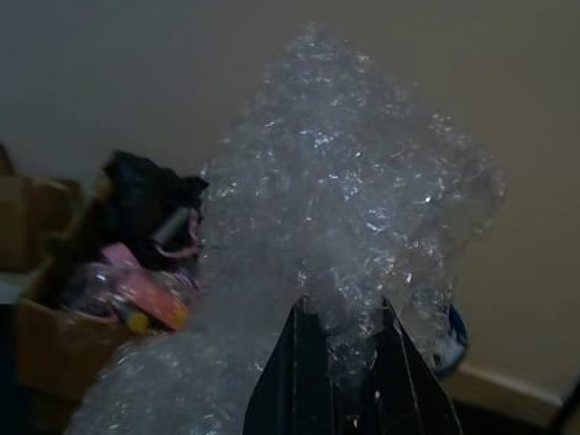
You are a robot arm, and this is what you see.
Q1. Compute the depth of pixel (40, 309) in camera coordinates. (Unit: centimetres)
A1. approx. 82.8 cm

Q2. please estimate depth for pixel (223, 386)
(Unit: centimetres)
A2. approx. 11.4 cm

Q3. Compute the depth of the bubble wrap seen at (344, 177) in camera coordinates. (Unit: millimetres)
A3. approx. 111 mm

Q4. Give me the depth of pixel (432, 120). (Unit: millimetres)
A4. approx. 122 mm

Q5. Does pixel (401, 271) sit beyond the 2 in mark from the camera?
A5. yes

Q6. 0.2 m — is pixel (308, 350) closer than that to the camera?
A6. yes

